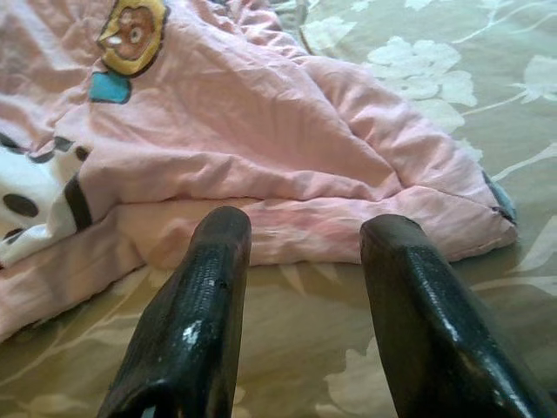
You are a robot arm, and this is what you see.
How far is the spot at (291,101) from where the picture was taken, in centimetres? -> It's roughly 23.9 centimetres from the lens.
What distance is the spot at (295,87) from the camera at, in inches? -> The depth is 9.6 inches.
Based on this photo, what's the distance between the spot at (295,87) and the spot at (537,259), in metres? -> Roughly 0.185 metres.
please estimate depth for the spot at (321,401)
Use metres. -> 0.210 metres or so.
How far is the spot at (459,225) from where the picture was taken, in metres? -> Roughly 0.190 metres from the viewpoint.
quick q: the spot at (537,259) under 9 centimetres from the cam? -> No.
